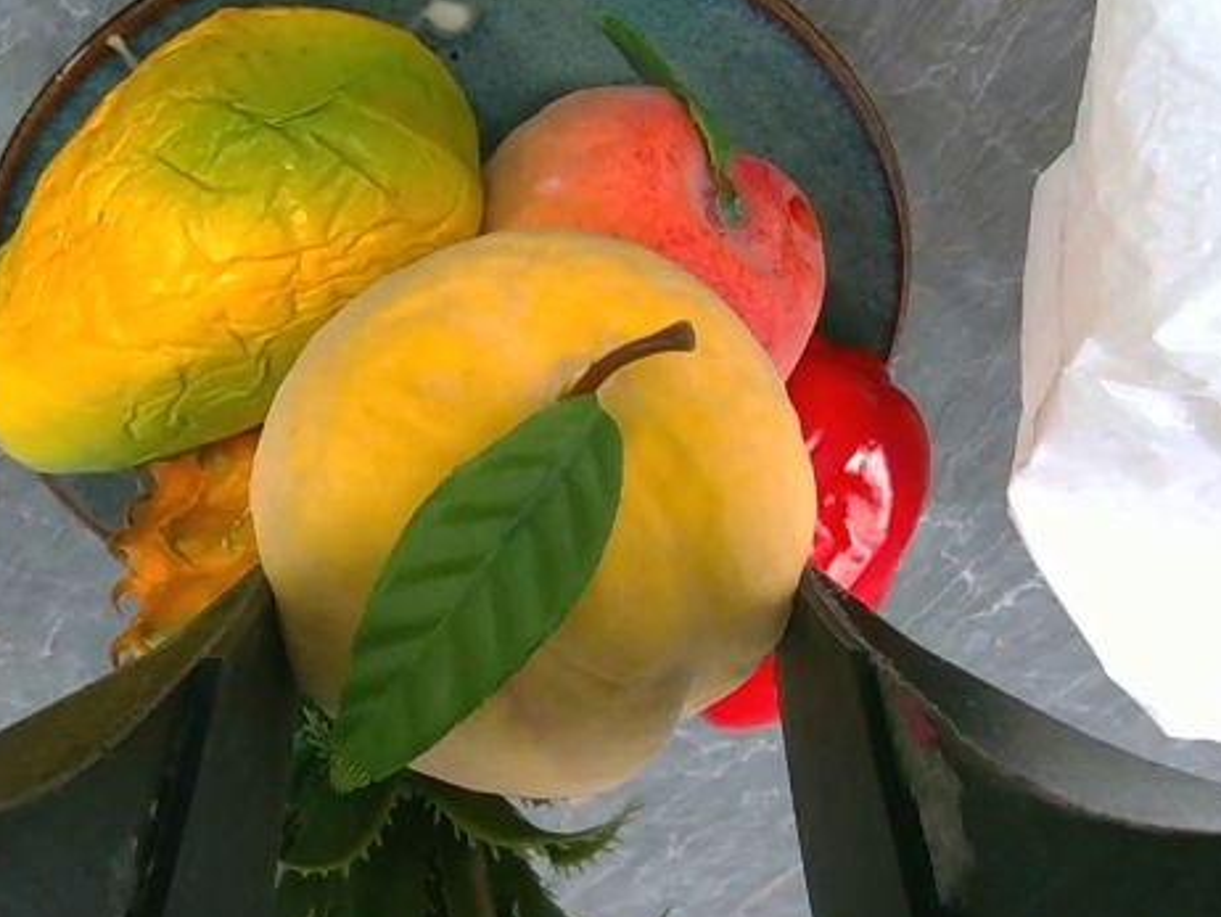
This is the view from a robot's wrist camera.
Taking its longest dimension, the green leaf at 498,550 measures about 4.5cm.
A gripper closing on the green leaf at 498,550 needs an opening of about 1.9cm.
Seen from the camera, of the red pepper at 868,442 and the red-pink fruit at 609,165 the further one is the red pepper.
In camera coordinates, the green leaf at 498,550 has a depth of 10.7cm.
